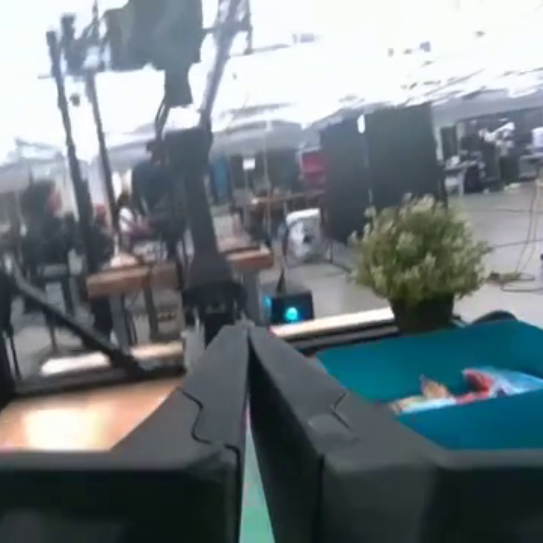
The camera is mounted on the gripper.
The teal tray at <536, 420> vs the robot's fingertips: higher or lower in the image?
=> In the image, the teal tray at <536, 420> appears lower than the robot's fingertips.
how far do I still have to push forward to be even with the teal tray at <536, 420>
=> Roughly 10.1 inches.
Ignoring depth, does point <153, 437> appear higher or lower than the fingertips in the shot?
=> Point <153, 437> is lower in the shot.
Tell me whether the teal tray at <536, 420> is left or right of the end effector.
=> The teal tray at <536, 420>? right.
